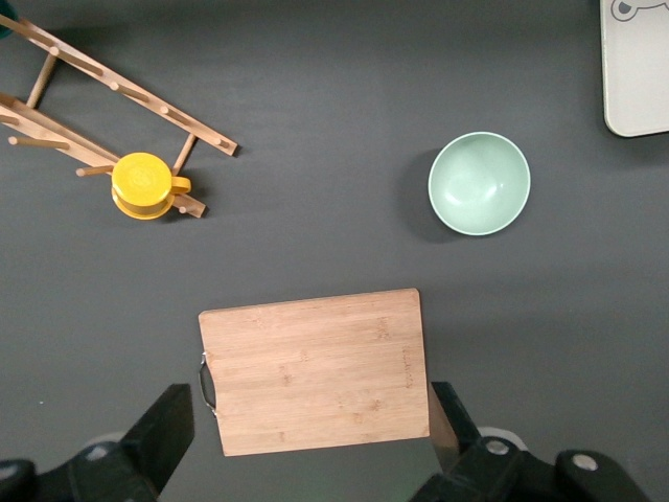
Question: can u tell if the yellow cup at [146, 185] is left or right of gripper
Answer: Left, I think.

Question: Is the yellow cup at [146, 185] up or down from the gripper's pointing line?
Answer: Move up.

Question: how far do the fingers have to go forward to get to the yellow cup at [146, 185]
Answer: 13.1 in more.

